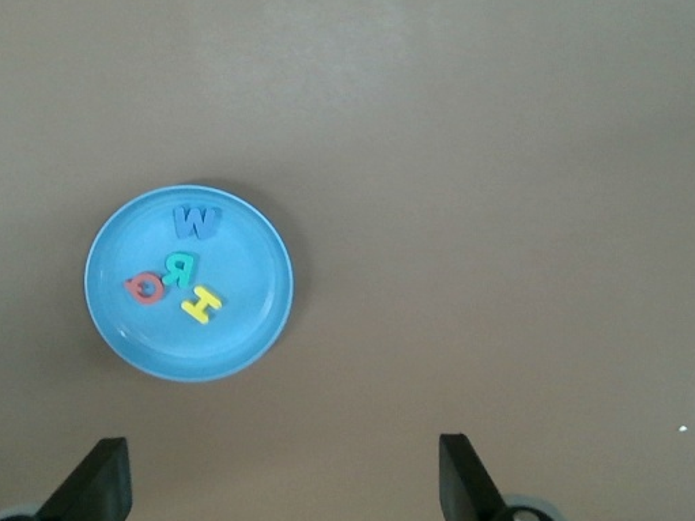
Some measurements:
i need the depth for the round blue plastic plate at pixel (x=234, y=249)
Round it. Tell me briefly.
53 centimeters, roughly.
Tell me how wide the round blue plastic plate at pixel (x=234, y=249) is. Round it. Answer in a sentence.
It's about 20 centimeters across.
